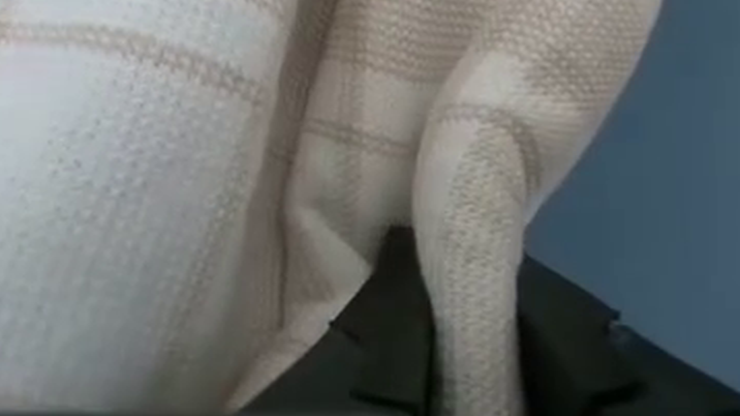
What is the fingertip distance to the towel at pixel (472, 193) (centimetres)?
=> about 3.3 cm
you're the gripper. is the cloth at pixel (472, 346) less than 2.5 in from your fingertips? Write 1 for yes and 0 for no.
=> 1
